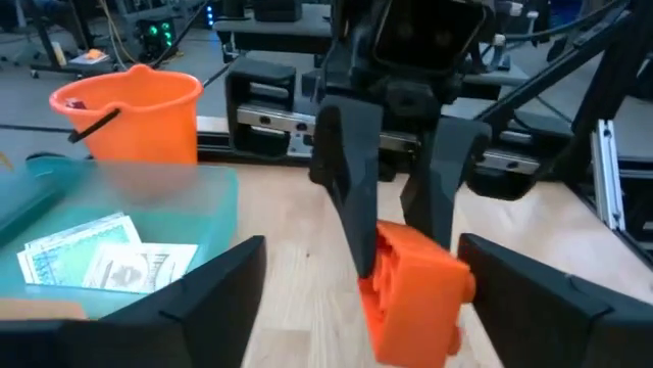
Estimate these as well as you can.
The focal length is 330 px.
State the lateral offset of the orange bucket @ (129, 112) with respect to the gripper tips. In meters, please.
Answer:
left: 0.227
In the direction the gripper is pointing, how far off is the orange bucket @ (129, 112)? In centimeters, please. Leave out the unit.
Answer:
26.2
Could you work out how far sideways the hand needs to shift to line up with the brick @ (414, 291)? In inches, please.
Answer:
right: 0.5
